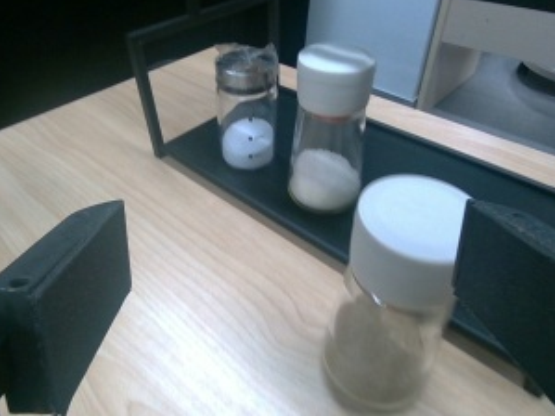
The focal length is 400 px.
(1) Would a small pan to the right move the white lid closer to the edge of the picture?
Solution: no
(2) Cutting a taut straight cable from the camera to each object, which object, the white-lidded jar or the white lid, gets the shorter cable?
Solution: the white lid
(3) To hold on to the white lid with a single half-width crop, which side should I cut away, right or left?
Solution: left
